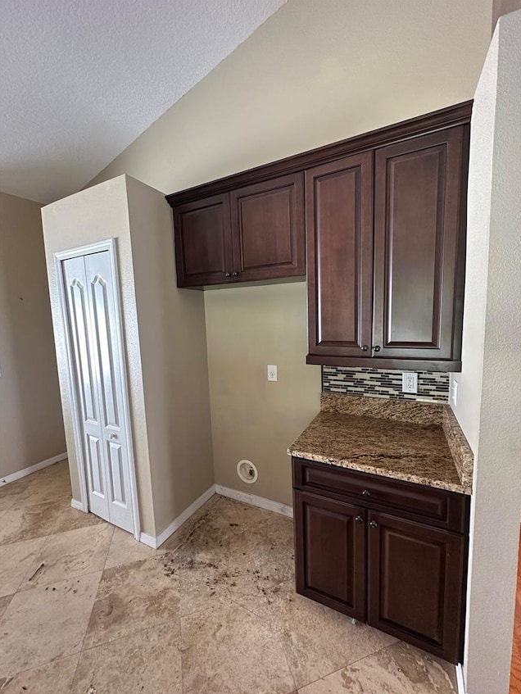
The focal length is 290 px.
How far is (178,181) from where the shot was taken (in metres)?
2.46

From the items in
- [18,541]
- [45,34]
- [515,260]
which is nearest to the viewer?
[515,260]

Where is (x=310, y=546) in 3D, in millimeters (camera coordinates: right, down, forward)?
(257, 1017, 1503)

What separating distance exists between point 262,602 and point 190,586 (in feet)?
1.45

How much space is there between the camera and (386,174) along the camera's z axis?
1.38 meters

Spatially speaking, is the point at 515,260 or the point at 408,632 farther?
the point at 408,632

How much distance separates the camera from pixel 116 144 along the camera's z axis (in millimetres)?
2662

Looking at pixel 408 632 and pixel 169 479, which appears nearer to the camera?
pixel 408 632

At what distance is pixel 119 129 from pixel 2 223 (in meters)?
1.57

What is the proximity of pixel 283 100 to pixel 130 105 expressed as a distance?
1248mm

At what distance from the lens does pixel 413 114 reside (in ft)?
5.30

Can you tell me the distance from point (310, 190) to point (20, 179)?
2998 millimetres

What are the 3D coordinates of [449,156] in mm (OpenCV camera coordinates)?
(812, -821, 1266)

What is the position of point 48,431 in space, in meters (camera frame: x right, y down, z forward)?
(-2.40, 0.95, 3.33)

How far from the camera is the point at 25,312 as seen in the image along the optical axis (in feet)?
10.3

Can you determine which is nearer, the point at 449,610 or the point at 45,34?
the point at 449,610

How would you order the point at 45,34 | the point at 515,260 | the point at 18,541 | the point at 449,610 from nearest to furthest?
the point at 515,260, the point at 449,610, the point at 45,34, the point at 18,541

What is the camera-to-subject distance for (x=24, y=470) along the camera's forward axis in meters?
3.10

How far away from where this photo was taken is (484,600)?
3.61 ft

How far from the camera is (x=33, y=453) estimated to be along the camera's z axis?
319cm

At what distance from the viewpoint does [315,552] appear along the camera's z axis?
58.9 inches

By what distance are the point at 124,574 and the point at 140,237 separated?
6.98 ft

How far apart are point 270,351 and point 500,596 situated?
1661 mm
